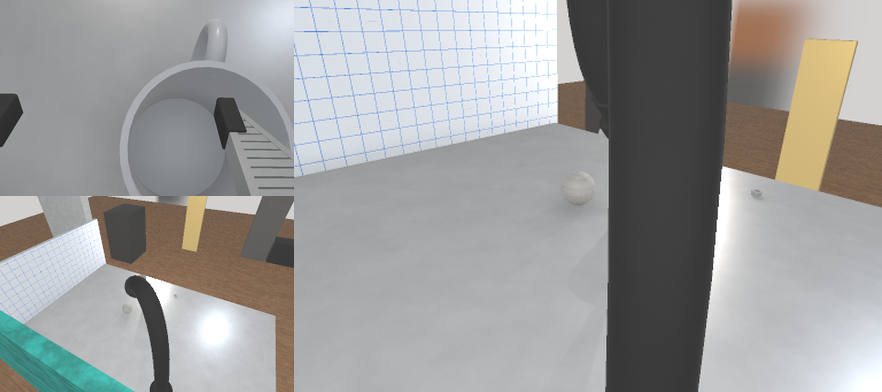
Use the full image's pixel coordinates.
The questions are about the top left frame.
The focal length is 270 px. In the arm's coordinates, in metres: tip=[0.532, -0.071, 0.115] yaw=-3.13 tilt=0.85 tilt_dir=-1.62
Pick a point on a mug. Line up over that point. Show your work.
Mug: pixel (187, 126)
Where the gripper would land, going straight down: (124, 123)
Error right in the picture ≈ 0.044 m
Error up in the picture ≈ -0.001 m
Picture right, in the arm's axes = (cos(yaw), sin(yaw)) = (cos(-3.13), sin(-3.13)) = (-1.000, -0.012)
Picture up, in the arm's axes = (-sin(yaw), cos(yaw)) = (0.012, -1.000)
Move = error right * picture right + error up * picture up = 0.044 * (-1.000, -0.012) + (-0.001) * (0.012, -1.000) = (-0.044, 0.000) m
Target = tip + move = (0.532, -0.071) + (-0.044, 0.000) = (0.488, -0.071) m
Distance to move = sqrt((-0.044)^2 + 0.000^2) = 0.044 m
Already lined up (within 0.02 m)? 0.044 >= 0.02, so no
